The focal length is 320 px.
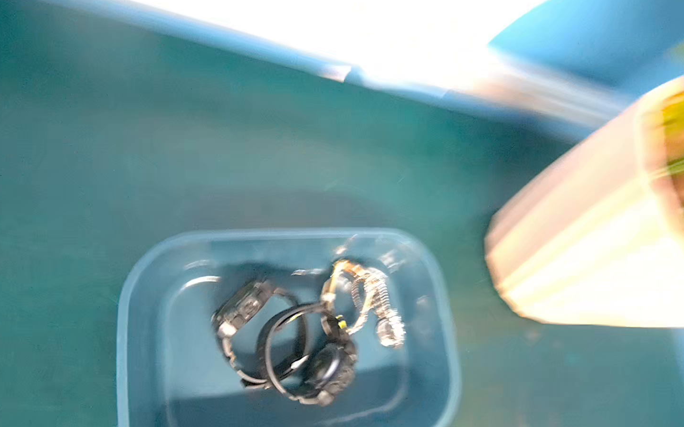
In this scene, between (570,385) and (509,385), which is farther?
(570,385)

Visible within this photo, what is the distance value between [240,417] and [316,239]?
0.148 meters

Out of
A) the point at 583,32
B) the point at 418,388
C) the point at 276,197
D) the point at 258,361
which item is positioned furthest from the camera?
the point at 583,32

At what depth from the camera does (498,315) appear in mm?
363

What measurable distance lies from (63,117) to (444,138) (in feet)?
1.287

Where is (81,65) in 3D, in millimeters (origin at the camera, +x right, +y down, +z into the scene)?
(-228, -120, 301)

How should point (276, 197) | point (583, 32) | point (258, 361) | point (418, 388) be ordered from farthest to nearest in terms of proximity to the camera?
point (583, 32), point (276, 197), point (418, 388), point (258, 361)

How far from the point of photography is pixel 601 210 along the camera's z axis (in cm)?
24.7

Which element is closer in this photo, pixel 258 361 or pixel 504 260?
pixel 258 361

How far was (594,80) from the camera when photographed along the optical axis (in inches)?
15.80

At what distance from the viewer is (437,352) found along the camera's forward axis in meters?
0.259

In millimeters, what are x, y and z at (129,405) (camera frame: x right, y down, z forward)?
(-127, 107, 180)

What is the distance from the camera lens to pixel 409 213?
36.7cm

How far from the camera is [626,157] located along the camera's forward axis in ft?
0.778

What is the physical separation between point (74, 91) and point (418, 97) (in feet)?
1.175

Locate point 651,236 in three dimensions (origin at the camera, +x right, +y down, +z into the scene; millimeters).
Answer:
(218, 15, 219)

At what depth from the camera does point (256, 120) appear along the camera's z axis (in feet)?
1.120

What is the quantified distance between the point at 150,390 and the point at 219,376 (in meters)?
0.048

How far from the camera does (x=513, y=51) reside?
1.202 feet

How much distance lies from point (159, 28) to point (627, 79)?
528mm

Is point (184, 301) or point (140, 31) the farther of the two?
point (140, 31)

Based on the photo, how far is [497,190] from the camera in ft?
1.396

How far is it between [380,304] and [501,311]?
6.60 inches
